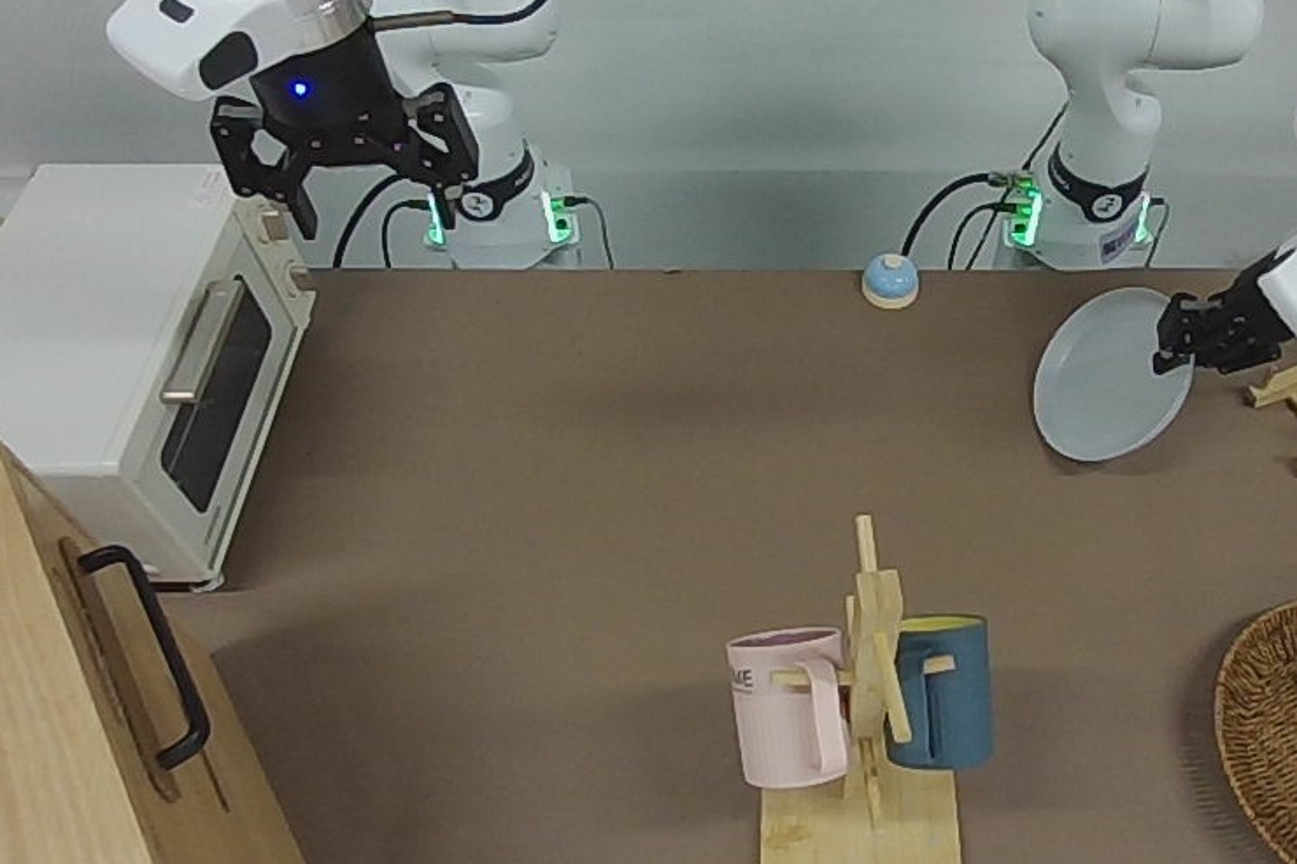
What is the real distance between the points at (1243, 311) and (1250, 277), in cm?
2.9
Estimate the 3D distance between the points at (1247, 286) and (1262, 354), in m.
0.104
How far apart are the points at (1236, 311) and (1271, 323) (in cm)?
3.7
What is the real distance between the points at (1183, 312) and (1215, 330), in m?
0.040
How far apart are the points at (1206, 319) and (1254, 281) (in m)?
0.055
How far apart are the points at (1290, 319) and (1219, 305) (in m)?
0.106
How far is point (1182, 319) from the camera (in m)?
0.966
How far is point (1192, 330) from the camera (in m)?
1.007
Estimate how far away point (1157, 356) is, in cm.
104.4
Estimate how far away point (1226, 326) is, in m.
0.973
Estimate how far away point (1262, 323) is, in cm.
93.2
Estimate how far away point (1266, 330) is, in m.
0.935
